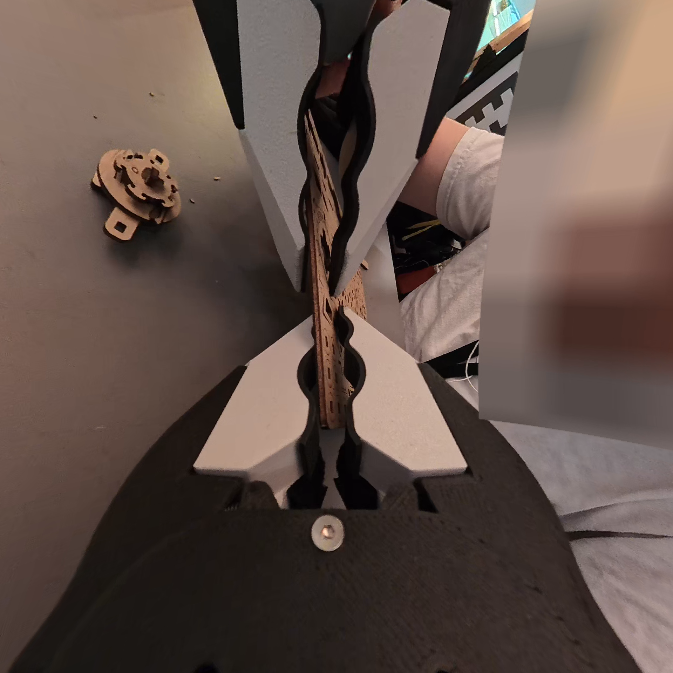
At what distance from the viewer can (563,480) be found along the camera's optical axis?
0.23m

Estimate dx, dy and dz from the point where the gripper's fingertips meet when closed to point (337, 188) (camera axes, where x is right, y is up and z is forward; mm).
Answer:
(1, 153, 165)

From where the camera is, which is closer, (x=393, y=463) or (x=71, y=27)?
(x=393, y=463)

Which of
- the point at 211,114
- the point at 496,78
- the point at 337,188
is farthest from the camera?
the point at 496,78

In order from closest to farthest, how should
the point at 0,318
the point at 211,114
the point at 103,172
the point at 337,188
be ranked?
the point at 0,318 < the point at 103,172 < the point at 211,114 < the point at 337,188

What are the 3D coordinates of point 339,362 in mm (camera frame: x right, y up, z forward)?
(1, -12, 125)

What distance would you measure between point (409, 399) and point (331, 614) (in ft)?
0.17

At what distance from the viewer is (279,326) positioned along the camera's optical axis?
185 millimetres

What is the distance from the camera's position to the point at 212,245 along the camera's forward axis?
0.16 metres

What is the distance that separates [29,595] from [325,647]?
0.319 feet

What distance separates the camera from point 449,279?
364 mm

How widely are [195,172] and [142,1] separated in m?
0.10

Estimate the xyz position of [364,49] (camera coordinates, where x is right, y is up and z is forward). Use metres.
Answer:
(0.009, 0.091, 0.090)

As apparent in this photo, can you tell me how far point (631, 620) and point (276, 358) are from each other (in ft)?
0.96

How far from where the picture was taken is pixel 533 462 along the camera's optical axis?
0.821ft

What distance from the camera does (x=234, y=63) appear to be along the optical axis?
8.7cm

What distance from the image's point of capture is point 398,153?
10.5 centimetres

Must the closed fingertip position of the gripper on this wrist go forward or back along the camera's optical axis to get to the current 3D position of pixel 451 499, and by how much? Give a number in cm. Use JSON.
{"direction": "back", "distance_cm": 9.4}

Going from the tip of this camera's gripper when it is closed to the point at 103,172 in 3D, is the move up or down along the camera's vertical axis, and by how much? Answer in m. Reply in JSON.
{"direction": "up", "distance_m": 0.049}

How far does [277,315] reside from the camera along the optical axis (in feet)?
0.61

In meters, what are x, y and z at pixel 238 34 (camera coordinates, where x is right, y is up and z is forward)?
(-0.029, 0.090, 0.084)

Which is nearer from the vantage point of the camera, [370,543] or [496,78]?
[370,543]

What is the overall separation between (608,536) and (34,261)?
1.236 ft

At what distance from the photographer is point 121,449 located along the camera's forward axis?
10.3 centimetres

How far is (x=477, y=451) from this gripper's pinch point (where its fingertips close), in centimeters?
10.1

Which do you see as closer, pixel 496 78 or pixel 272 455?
pixel 272 455

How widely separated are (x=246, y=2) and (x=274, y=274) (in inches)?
4.97
